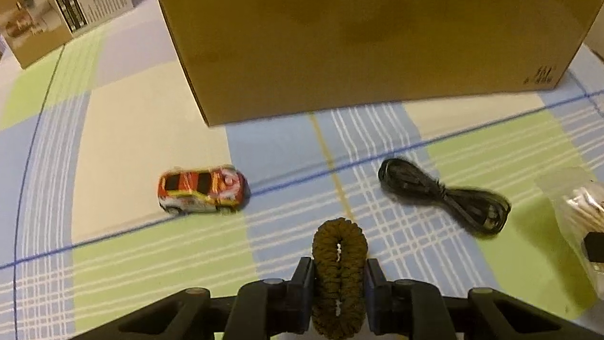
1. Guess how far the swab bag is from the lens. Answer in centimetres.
About 17.0 centimetres from the camera.
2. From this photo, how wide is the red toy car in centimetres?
Around 2.9 centimetres, I'd say.
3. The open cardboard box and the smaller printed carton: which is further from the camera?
It's the smaller printed carton.
